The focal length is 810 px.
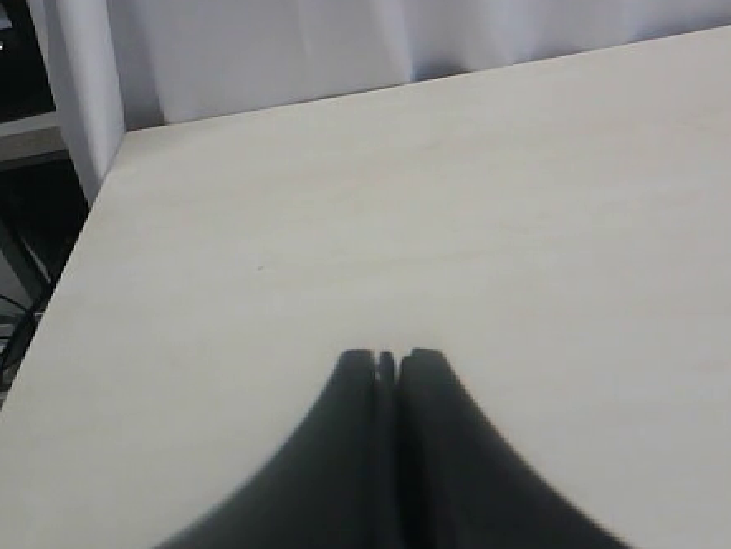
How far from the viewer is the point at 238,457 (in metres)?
0.379

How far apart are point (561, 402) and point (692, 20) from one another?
0.419 meters

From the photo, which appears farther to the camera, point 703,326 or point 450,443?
point 703,326

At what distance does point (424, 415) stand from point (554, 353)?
29.8 cm

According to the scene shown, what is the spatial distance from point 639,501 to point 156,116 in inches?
20.67

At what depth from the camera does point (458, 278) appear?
447 millimetres

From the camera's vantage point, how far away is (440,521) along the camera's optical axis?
0.075 m

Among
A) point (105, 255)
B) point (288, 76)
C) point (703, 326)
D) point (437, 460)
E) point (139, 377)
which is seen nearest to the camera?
point (437, 460)

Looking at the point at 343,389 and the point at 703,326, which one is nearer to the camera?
the point at 343,389

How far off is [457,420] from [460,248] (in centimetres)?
37.6

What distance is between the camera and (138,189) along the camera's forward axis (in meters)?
0.614

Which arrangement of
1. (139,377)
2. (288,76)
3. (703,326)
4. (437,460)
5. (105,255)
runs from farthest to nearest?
(288,76) > (105,255) > (139,377) > (703,326) > (437,460)

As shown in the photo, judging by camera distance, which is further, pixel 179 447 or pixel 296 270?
pixel 296 270

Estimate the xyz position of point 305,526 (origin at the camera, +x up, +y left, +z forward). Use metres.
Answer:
(-0.022, 0.005, 0.072)

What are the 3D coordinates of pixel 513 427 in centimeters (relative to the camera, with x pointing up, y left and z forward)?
(-6.5, -6.4, 35.1)

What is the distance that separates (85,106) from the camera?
633 mm

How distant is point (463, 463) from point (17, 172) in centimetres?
81.1

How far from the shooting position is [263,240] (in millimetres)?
523

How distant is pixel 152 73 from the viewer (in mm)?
672

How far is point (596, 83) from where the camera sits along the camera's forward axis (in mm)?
599

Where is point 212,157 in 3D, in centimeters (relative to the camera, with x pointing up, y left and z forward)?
(9.0, 11.8, 63.1)

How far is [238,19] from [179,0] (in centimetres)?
4.7

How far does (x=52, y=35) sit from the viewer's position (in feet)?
2.023
